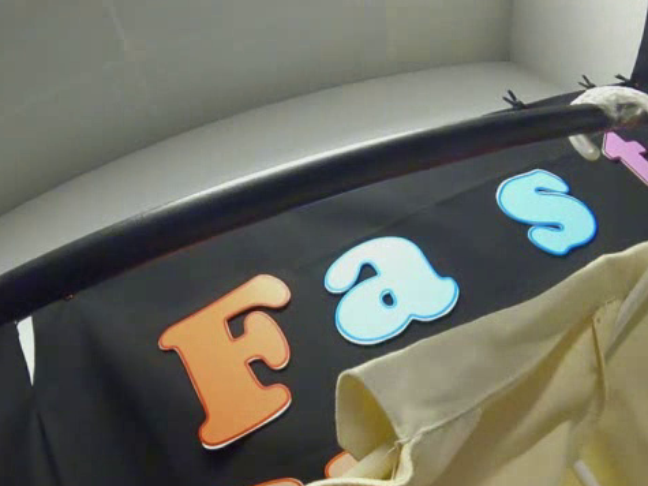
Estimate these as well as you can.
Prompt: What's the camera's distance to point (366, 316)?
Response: Looks like 757mm.

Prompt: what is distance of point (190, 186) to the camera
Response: Point (190, 186) sits about 1430mm away.

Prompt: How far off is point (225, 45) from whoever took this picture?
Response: It's 1606mm away.

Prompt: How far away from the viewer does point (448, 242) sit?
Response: About 802mm from the camera.

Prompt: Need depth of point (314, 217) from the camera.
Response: Depth: 956mm.

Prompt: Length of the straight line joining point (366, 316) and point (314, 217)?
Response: I get 303mm.

